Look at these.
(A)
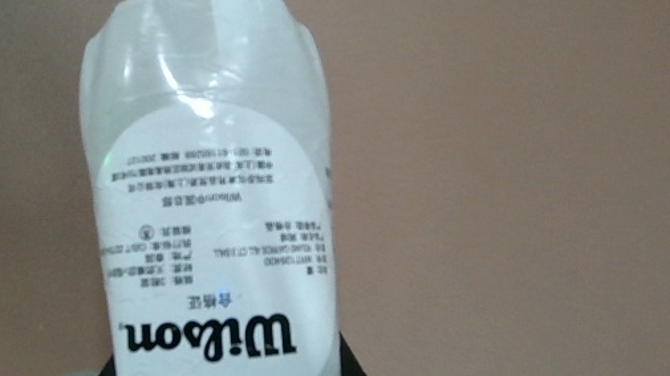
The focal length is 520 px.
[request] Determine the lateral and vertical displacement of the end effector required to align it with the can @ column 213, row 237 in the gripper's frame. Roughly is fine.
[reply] left 0cm / up 5cm
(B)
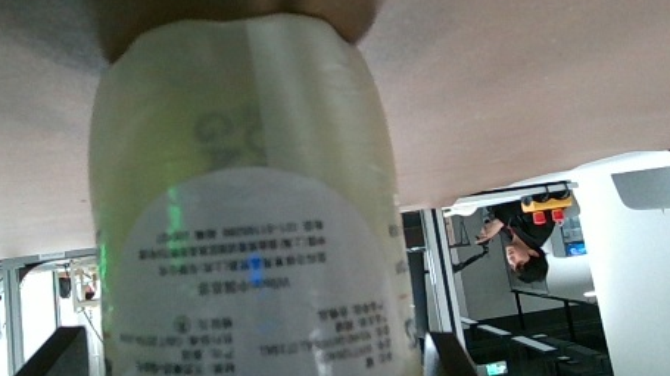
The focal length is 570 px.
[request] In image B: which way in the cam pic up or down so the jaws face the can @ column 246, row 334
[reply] up
